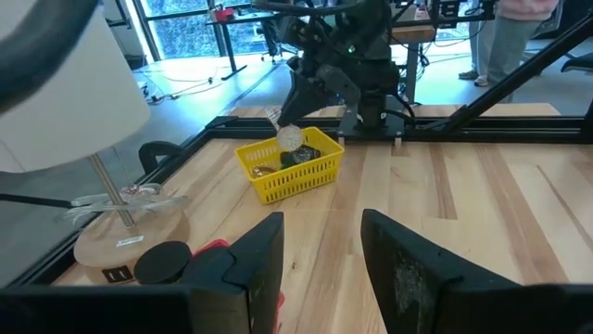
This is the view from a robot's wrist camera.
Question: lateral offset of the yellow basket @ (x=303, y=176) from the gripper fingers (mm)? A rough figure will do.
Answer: Left 4 mm

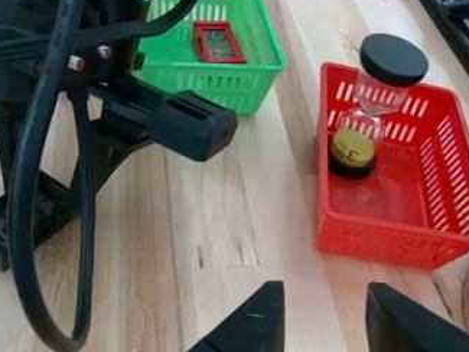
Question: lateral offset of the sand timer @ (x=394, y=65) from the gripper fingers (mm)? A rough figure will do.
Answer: Right 61 mm

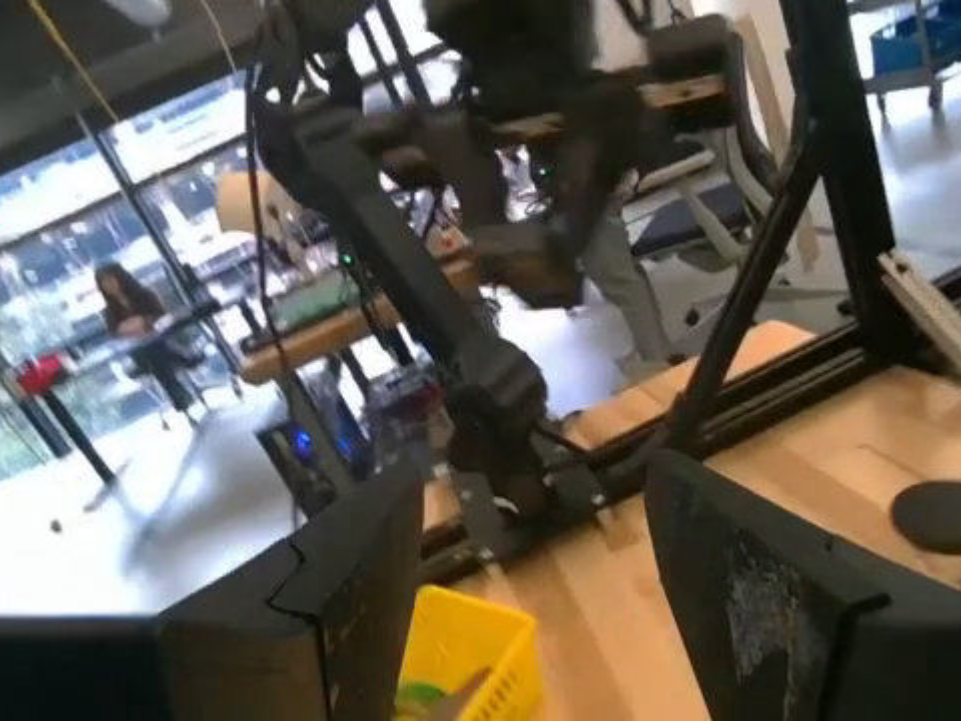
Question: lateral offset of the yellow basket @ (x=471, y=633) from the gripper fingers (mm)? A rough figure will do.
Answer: Left 19 mm

